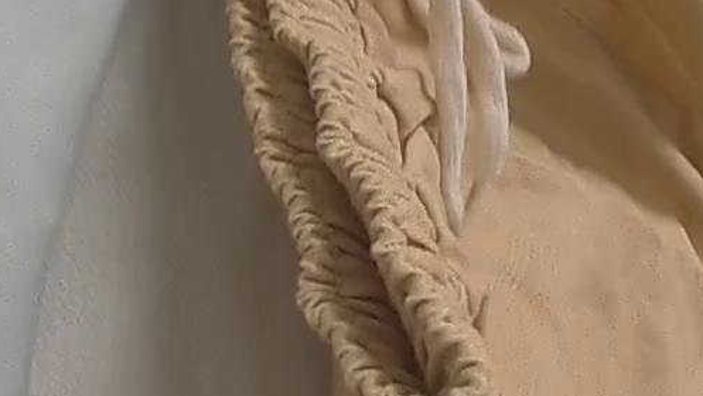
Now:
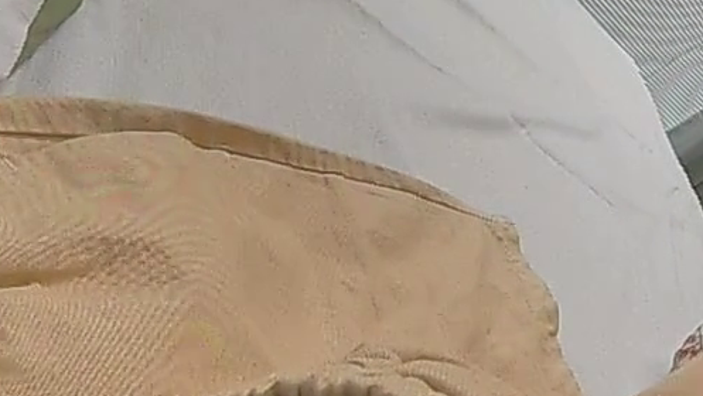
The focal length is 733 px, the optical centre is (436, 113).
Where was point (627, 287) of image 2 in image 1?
out of view
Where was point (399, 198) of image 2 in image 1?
out of view
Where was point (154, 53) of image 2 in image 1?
out of view
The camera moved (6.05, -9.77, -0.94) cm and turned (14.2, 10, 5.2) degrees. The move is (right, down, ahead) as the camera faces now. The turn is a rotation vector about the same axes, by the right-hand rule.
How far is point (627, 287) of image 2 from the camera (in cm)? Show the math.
Same point in image 1: out of view, so can't triangulate
Depth by eye ~ 74.9 cm
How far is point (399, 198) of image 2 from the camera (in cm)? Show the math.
Same point in image 1: out of view, so can't triangulate
Depth by eye ~ 46.2 cm
